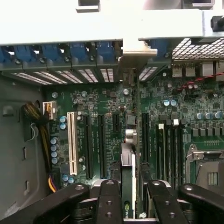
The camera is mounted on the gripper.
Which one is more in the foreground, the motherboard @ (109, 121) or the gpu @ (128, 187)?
The gpu, I think.

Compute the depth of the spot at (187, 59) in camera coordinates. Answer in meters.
It's roughly 0.216m from the lens.

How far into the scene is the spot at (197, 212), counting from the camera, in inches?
Around 3.7in.

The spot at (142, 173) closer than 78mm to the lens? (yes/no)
no

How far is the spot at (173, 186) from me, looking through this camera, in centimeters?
About 25.5cm.

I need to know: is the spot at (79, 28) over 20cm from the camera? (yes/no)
no

